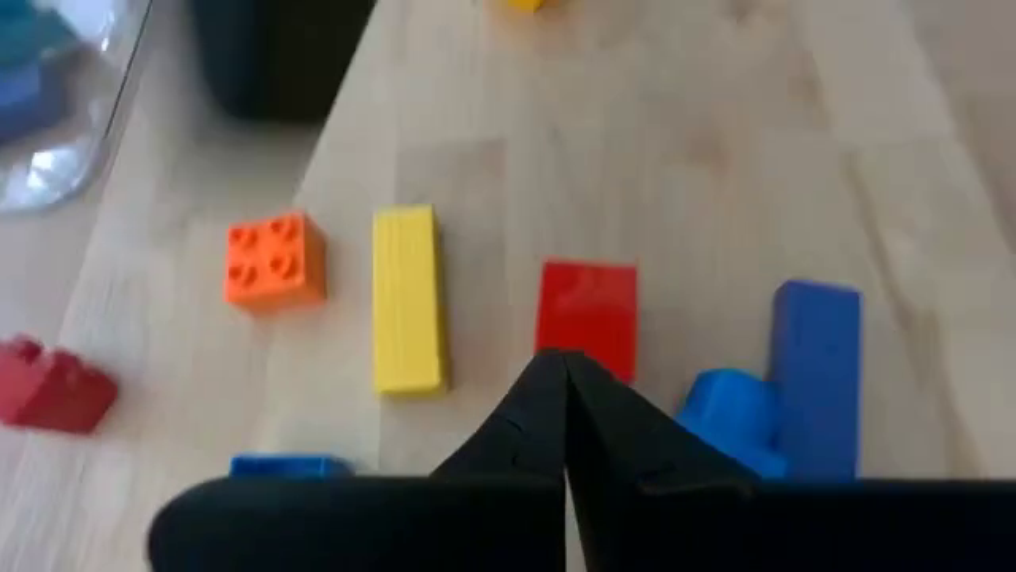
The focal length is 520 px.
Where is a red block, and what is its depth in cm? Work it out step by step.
Pixel: (588, 323)
Edge pixels: (539, 319), (637, 325)
Apparent size = √((637 − 539)² + (325 − 319)²) = 98 px
Real size ≈ 3.1 cm
Distance = focal length × real size ÷ apparent size = 520 × 3.1 ÷ 98 = 16.4 cm
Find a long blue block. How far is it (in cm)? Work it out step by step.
Pixel: (816, 312)
Edge pixels: (772, 381), (859, 381)
Apparent size = 859 − 772 = 87 px
Real size ≈ 2.6 cm
Distance = focal length × real size ÷ apparent size = 520 × 2.6 ÷ 87 = 15.5 cm
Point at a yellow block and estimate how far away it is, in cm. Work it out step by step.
Pixel: (407, 285)
Edge pixels: (374, 302), (439, 298)
Apparent size = √((439 − 374)² + (302 − 298)²) = 65 px
Real size ≈ 2.4 cm
Distance = focal length × real size ÷ apparent size = 520 × 2.4 ÷ 65 = 19.2 cm
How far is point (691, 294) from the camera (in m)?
0.19
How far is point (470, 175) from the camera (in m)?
0.22
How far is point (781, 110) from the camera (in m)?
0.22
